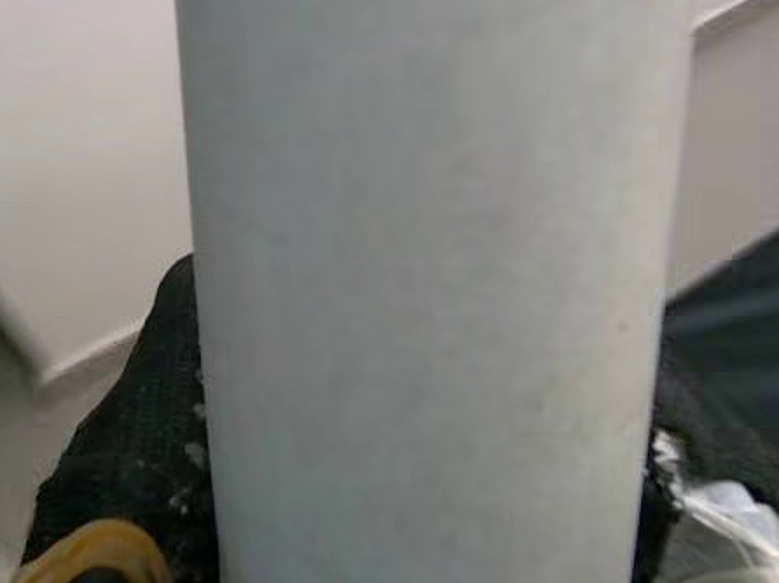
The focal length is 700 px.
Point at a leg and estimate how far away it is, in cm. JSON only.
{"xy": [437, 233], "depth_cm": 5.1}
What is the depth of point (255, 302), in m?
0.055
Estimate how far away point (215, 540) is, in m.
0.060
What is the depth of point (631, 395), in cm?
5.5
